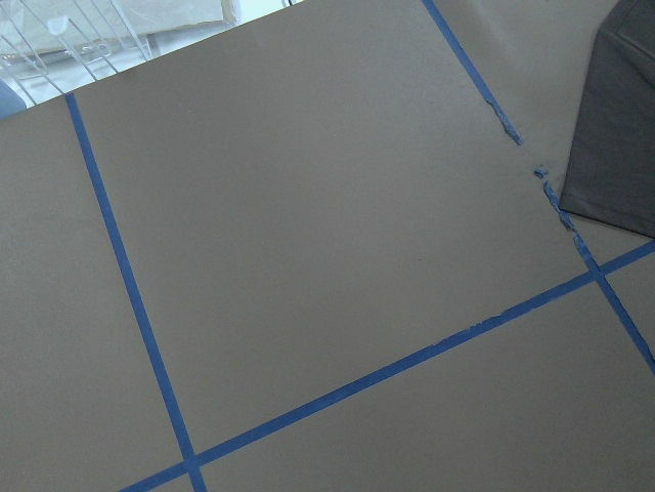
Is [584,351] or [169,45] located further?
[169,45]

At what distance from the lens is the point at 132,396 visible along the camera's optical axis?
0.43 m

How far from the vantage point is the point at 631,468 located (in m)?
0.40

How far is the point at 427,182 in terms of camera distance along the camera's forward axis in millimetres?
472

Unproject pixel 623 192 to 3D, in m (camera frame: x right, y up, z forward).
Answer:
(0.289, 0.055, 0.464)

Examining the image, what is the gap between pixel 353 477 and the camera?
403 mm

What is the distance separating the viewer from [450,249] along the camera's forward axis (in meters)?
0.45

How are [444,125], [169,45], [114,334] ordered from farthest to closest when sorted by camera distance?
[169,45] → [444,125] → [114,334]

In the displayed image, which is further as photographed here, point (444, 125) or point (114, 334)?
point (444, 125)

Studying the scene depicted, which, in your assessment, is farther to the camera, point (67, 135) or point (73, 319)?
point (67, 135)

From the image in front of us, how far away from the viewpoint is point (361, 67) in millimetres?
510

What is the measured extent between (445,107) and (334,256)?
0.648ft

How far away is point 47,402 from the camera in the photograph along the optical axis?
0.43 meters

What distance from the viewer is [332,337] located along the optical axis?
0.43 metres

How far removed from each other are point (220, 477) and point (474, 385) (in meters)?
0.23

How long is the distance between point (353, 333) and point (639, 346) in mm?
255

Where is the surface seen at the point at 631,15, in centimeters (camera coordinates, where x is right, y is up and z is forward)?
(33.4, 25.6, 51.9)

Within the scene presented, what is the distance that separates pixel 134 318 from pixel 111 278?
0.154 ft

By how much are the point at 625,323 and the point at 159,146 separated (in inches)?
18.92

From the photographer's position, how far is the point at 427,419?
0.41m

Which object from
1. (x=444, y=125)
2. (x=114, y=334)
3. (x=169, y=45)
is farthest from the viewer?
(x=169, y=45)

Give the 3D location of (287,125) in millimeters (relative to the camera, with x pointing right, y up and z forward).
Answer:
(-42, 128, 494)

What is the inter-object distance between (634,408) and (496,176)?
0.785 feet
